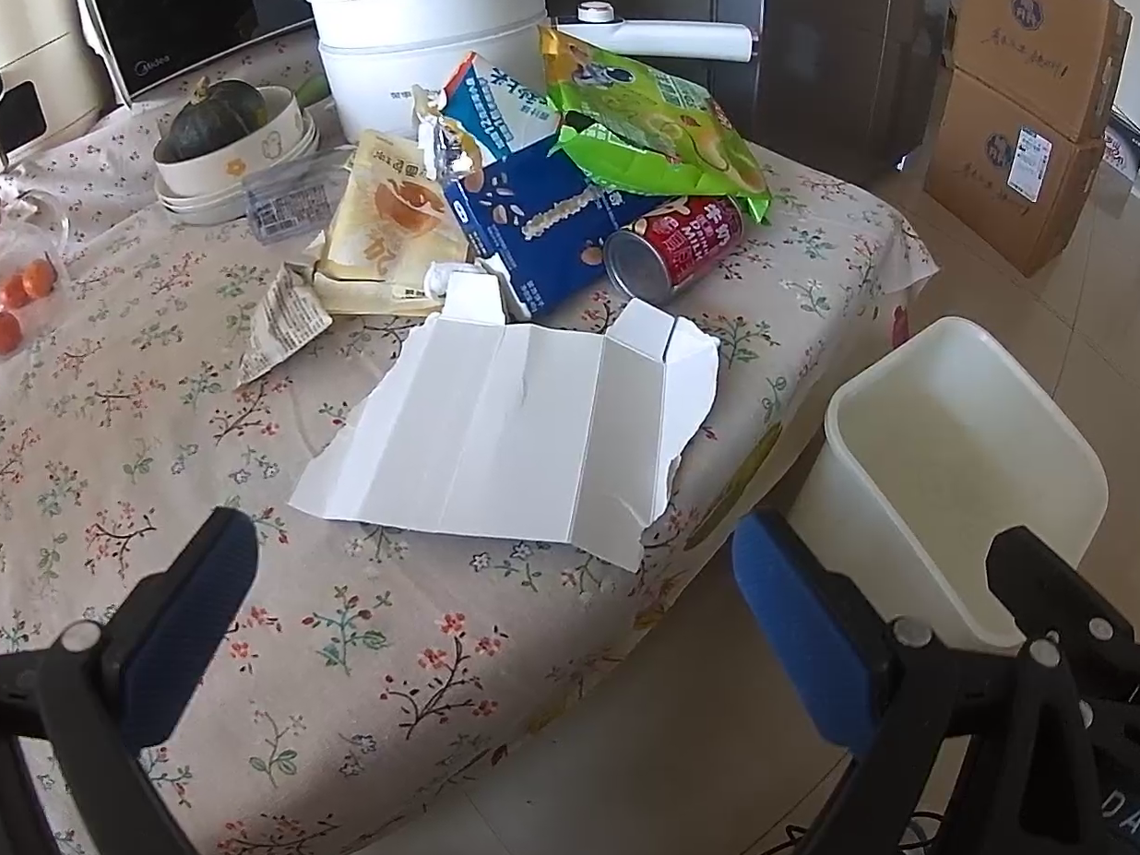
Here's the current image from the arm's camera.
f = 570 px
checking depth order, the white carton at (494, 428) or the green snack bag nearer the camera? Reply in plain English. The closer one is the white carton.
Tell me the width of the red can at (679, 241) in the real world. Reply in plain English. Maybe 4.6 centimeters.
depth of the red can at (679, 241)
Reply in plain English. That's 30.8 centimeters.
